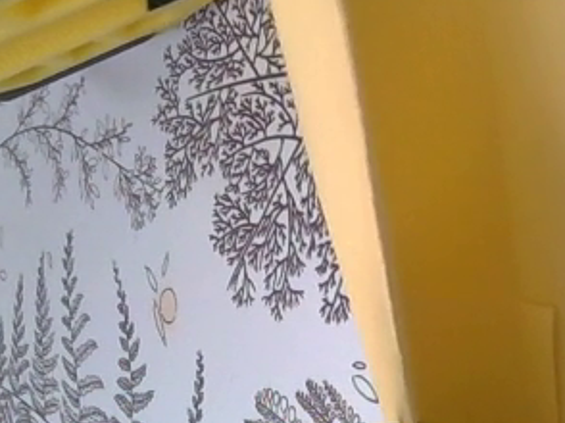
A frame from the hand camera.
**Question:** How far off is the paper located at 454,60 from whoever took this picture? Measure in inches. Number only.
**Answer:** 3.5

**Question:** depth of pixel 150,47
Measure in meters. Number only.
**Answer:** 0.177

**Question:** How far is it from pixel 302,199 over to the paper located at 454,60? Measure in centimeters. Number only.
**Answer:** 4.6

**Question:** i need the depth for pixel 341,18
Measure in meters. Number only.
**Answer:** 0.088

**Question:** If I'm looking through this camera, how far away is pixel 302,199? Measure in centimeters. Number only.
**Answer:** 12.7

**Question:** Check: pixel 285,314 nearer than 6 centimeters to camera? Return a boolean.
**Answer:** False

